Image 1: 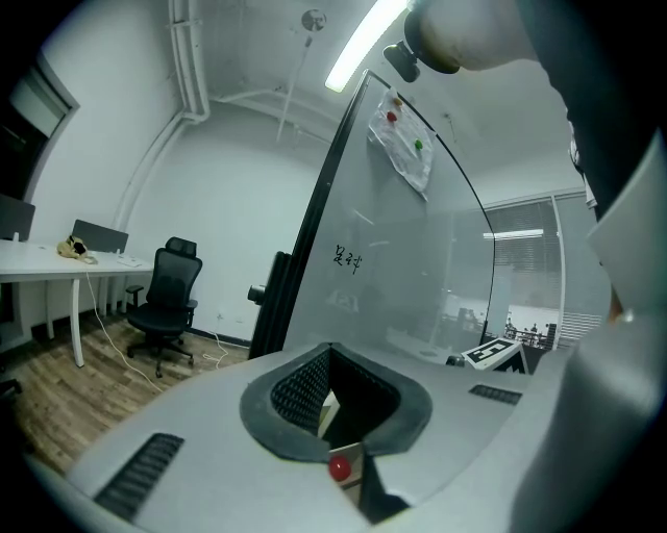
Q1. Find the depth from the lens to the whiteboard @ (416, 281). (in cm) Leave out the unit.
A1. 31.0

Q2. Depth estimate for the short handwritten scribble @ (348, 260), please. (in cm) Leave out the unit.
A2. 22.7

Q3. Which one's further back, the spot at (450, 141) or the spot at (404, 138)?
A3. spot at (450, 141)

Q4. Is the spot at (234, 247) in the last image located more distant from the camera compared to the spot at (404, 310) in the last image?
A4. Yes

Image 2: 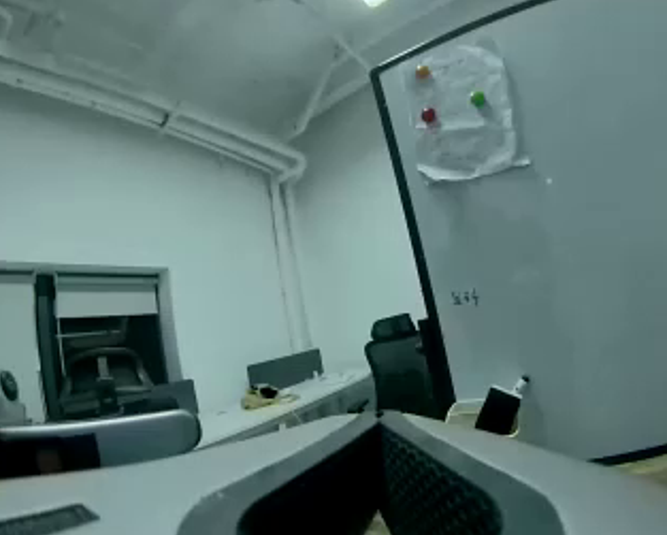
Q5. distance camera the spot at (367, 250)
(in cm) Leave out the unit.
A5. 282.2

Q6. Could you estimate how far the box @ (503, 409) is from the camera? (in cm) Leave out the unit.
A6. 42.5

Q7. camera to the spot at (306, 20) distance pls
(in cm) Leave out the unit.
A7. 232.6

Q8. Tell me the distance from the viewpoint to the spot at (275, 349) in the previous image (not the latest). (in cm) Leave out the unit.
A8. 17.5

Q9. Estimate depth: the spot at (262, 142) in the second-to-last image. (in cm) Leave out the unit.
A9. 183.8

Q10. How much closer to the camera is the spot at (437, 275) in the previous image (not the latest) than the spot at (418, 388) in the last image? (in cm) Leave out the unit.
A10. 177.4

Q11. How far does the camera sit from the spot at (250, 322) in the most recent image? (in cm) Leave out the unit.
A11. 265.0

